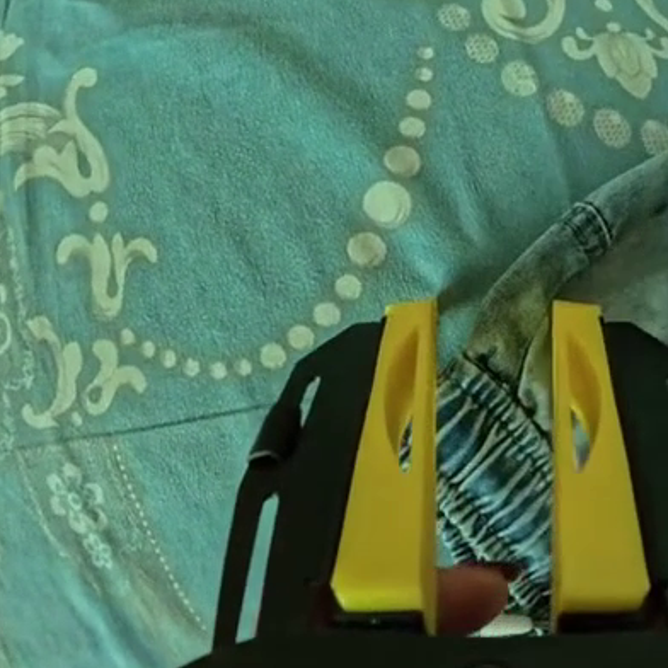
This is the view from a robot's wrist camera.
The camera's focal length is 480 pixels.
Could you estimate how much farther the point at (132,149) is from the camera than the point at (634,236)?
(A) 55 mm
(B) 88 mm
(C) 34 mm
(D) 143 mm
(A) 55 mm
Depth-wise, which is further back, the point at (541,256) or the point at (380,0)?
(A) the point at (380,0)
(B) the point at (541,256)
(A) the point at (380,0)
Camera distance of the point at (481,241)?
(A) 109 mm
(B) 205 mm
(B) 205 mm
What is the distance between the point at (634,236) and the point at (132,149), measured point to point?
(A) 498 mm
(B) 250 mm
(B) 250 mm
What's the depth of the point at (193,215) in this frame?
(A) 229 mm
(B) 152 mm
(A) 229 mm
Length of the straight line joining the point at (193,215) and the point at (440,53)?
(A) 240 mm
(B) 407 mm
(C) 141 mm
(C) 141 mm
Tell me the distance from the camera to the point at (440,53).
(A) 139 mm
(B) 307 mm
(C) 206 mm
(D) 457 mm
(C) 206 mm
